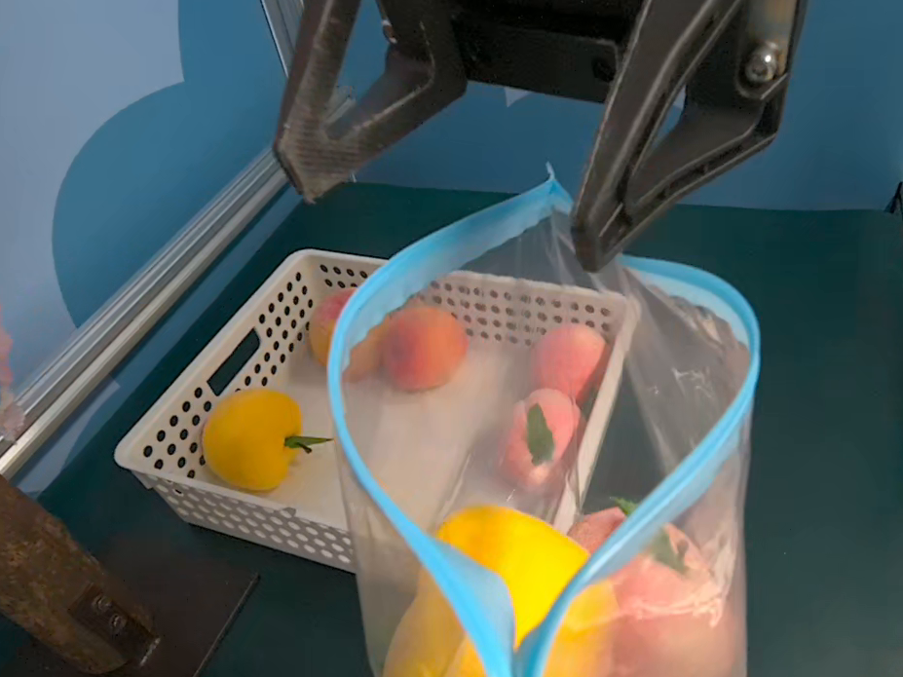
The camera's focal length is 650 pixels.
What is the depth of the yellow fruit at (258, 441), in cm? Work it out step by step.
Physical size ~ 7.1 cm
Endpoints: (221, 402), (288, 472)
Size in pixels = sqrt((288 - 221)**2 + (472 - 402)**2) = 97 px
Distance from the camera = focal length * physical size / size in pixels = 650 * 7.1 / 97 = 47.6 cm
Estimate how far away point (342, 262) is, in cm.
60.3
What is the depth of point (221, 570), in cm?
47.7
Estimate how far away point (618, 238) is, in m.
0.141
